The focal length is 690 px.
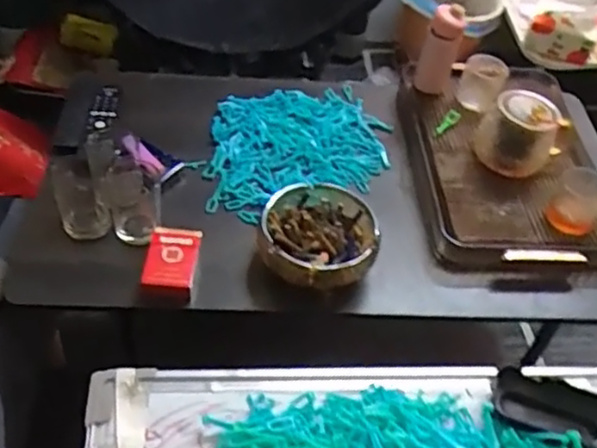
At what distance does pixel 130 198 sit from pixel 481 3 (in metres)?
1.189

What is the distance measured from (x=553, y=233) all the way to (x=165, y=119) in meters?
0.558

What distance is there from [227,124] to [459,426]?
0.569 m

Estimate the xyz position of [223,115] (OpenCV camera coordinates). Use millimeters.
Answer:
(-108, -157, 992)

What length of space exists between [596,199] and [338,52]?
96.1 cm

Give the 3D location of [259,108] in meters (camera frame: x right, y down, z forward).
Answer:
(-0.057, -0.170, 1.012)

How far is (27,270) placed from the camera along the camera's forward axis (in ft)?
2.537

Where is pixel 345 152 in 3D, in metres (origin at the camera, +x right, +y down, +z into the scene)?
(0.067, -0.102, 0.980)

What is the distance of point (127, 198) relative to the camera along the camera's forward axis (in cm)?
86.6

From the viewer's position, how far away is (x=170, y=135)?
1.031 m

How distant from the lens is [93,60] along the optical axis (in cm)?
173.8

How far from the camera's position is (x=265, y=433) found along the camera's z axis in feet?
1.731

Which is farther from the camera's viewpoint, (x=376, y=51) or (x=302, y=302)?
(x=376, y=51)

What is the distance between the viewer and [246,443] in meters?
0.519

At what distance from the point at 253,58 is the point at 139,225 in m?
0.727

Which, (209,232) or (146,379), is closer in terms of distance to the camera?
(146,379)

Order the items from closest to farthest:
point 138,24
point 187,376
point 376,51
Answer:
1. point 187,376
2. point 138,24
3. point 376,51

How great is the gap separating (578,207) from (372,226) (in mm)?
263

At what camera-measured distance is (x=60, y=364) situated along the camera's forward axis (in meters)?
1.115

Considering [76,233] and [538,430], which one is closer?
[538,430]

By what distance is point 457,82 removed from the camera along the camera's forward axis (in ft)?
3.379

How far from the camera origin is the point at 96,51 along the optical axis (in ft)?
5.723

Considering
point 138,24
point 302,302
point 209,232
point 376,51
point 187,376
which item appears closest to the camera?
point 187,376
